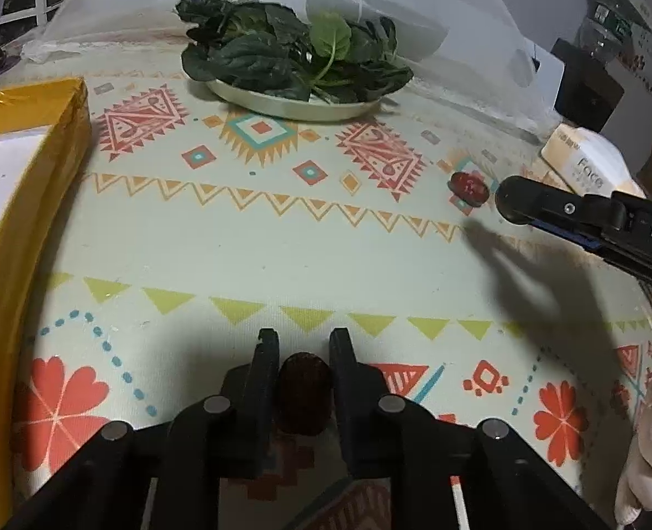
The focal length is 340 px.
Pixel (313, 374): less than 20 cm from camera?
Yep.
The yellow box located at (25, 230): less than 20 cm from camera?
Yep.
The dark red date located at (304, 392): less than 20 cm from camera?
Yep.
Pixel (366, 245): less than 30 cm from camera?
Yep.
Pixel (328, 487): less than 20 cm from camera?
Yep.
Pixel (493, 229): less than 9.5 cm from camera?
Nope.
